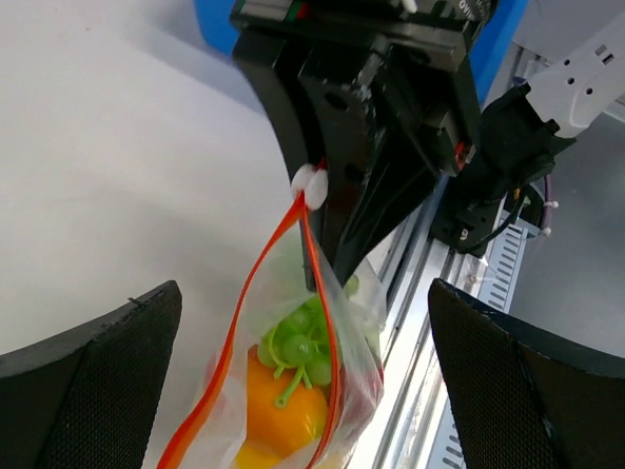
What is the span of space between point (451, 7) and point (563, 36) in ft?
2.195

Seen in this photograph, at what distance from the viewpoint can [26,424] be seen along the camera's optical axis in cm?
6.8

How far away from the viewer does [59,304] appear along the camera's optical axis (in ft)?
1.272

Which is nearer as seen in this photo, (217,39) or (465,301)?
(465,301)

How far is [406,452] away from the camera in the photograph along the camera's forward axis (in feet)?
1.269

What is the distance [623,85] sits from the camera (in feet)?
1.164

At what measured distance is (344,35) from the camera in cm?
11.7

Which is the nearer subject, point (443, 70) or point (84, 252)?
point (443, 70)

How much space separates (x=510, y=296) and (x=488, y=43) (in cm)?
30.2

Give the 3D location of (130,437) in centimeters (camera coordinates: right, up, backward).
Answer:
(-4.8, -5.4, -10.6)

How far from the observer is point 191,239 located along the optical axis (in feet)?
1.441

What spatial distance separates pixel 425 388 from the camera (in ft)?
1.364

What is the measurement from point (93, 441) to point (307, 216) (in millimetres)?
108

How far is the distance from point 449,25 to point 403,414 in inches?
14.77

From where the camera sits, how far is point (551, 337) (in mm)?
96

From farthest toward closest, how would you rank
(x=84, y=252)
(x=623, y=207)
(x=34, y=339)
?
(x=623, y=207) > (x=84, y=252) > (x=34, y=339)

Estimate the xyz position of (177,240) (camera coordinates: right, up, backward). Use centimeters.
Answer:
(-14.4, -0.7, -43.6)

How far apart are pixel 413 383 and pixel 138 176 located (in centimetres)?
37.1

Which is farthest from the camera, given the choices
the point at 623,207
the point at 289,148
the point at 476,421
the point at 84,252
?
the point at 623,207

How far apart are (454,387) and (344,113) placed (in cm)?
9.2

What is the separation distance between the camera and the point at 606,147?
61.5 cm

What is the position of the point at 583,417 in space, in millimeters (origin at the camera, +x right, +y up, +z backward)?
(45, -30, -67)

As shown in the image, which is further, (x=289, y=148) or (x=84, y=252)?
(x=84, y=252)
